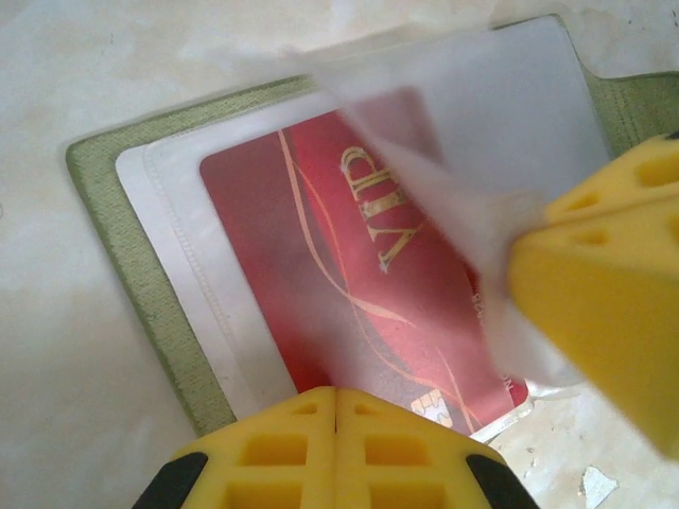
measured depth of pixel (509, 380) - 11 cm
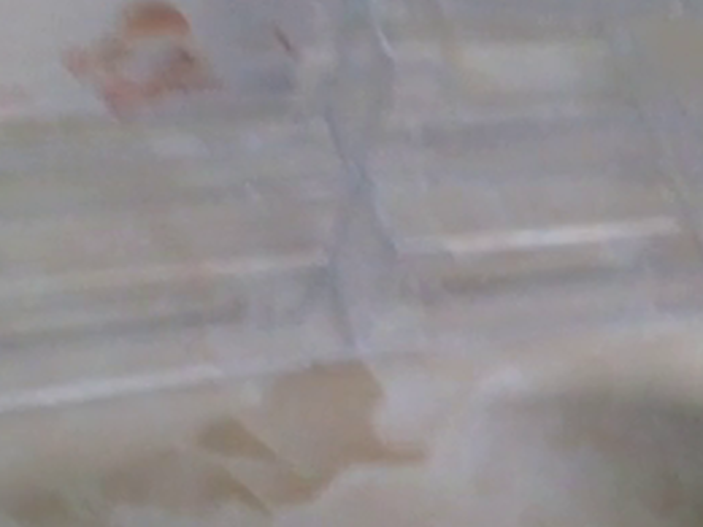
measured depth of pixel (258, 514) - 19 cm
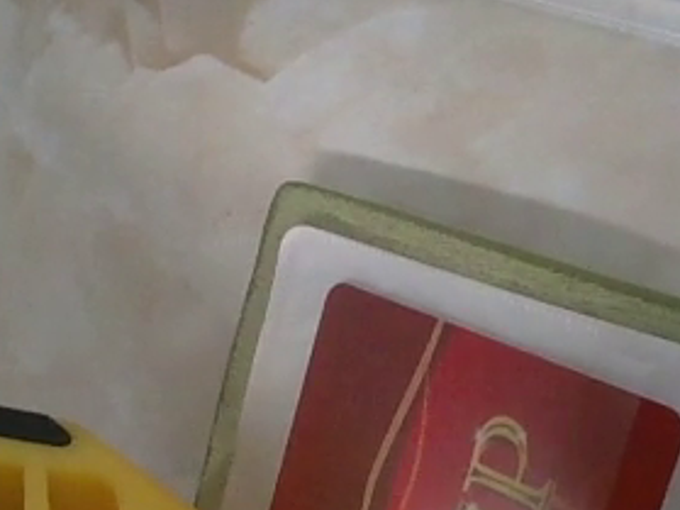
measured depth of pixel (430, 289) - 13 cm
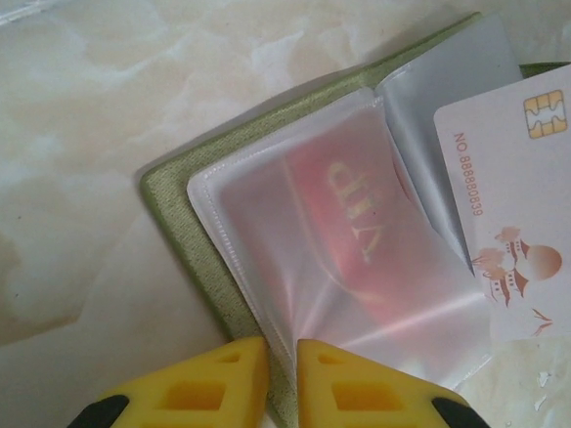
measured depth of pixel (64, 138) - 8 cm
